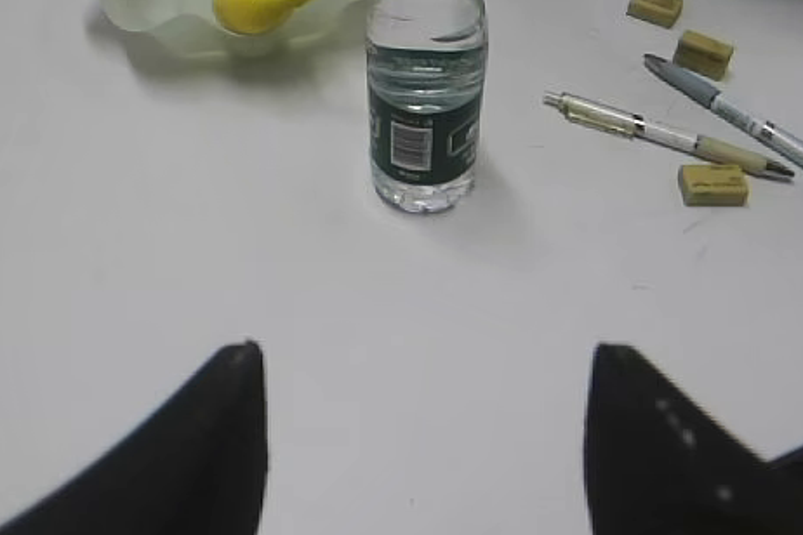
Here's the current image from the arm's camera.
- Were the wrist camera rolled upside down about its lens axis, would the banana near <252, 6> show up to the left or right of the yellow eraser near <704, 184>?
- Right.
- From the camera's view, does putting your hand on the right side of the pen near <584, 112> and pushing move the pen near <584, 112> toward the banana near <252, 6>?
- Yes.
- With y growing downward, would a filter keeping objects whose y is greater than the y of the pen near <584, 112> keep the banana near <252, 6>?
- No.
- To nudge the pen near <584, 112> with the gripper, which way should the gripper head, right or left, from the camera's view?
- Right.
